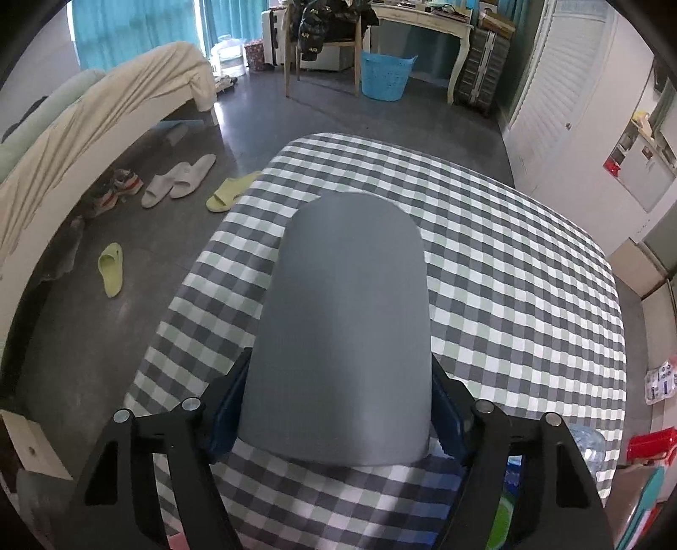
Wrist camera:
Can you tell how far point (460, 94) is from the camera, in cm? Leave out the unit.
141.6

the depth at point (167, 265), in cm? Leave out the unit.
74.1

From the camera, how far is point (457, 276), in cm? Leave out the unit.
16.3

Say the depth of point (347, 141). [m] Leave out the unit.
0.229

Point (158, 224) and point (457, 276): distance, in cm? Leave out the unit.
104.7

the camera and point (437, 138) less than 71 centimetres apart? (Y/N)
N

